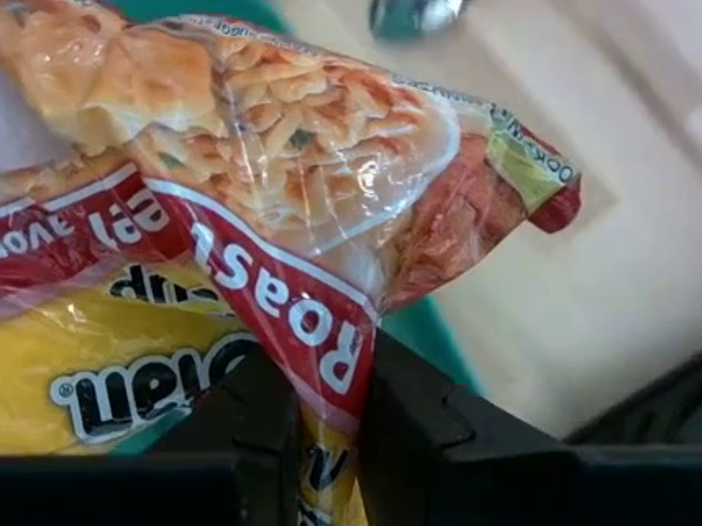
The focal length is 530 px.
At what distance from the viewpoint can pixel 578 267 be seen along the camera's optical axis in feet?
0.930

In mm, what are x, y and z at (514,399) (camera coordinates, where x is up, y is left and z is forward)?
(-72, -85, 296)

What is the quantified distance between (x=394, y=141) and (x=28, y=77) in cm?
6.4

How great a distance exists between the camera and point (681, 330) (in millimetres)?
285

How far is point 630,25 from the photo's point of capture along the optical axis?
0.870ft

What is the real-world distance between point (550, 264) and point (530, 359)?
5.1 cm

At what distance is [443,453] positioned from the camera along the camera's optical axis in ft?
0.205

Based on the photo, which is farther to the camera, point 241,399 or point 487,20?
point 487,20

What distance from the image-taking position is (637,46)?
0.874 ft

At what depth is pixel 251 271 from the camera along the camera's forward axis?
80mm

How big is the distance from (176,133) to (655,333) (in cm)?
27.4

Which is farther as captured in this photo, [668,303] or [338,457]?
[668,303]

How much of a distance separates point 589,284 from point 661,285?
0.033m

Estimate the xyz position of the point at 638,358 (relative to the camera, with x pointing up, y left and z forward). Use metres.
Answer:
(-0.048, -0.143, 0.288)

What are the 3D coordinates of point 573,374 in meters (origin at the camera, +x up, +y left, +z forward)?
(-0.058, -0.113, 0.292)

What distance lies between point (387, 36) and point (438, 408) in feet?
0.784

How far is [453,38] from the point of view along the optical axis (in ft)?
0.887

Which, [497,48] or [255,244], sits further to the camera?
[497,48]

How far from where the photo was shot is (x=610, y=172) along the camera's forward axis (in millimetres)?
276

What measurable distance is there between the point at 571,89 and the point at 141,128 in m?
0.241

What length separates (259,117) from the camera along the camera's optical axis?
0.298 feet
